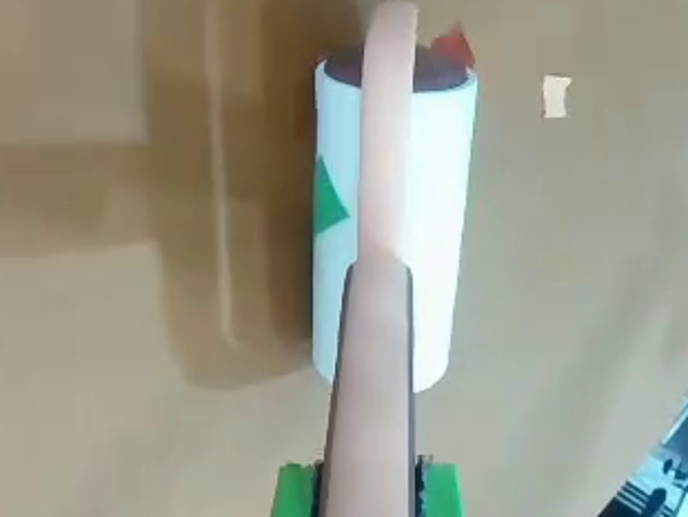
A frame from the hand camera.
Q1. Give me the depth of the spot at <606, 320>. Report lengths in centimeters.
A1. 52.6 cm

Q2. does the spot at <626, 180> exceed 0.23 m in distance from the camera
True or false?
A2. True

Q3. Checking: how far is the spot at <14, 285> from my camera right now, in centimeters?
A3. 17.8 cm

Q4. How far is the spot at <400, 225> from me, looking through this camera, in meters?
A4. 0.184 m

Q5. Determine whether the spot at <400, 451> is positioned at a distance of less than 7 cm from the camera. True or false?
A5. False

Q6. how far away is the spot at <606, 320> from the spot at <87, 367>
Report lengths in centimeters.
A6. 40.6 cm

